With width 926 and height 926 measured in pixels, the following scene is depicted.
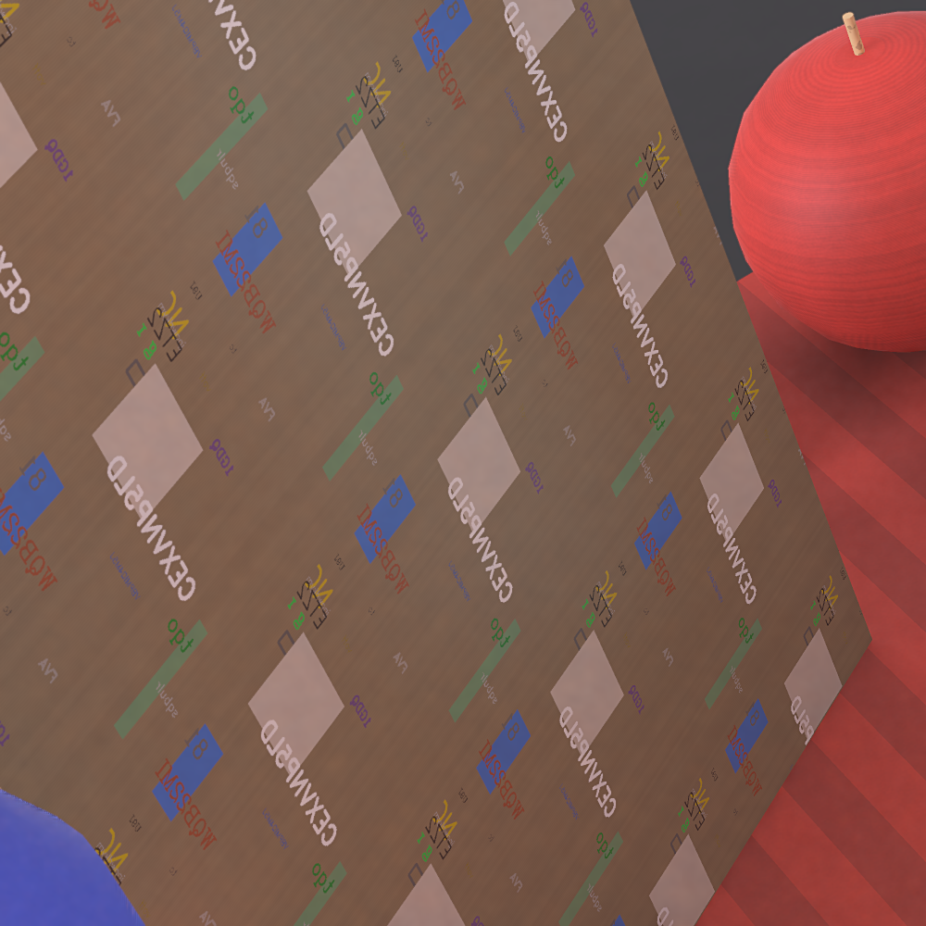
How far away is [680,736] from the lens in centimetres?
54.8

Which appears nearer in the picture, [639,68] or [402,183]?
[402,183]

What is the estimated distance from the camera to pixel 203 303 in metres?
0.427

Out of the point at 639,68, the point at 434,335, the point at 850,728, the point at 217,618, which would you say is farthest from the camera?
the point at 850,728

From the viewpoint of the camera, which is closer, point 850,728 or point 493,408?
point 493,408

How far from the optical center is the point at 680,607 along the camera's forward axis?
54.3 centimetres

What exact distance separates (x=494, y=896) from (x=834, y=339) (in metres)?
0.208

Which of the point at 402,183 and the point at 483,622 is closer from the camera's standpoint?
the point at 402,183

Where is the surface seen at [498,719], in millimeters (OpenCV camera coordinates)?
(6, 46, 500)

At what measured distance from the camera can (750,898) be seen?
1.843 ft

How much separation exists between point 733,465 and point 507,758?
0.085 m

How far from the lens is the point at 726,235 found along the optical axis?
86.54 inches

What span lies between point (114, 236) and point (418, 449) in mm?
82

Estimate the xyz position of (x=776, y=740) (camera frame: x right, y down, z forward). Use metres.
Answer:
(0.065, 0.058, 0.577)

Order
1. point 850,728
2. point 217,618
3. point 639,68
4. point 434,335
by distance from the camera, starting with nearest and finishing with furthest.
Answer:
point 217,618
point 434,335
point 639,68
point 850,728

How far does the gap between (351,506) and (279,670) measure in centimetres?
3.0

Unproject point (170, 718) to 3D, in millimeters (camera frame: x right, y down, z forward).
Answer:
(-46, 40, 432)

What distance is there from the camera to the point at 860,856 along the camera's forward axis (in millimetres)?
560

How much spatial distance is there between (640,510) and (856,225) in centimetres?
13.0

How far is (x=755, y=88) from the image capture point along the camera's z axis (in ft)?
7.698

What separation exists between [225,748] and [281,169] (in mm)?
92

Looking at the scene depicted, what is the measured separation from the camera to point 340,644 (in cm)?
46.3

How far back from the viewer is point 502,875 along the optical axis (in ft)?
1.661
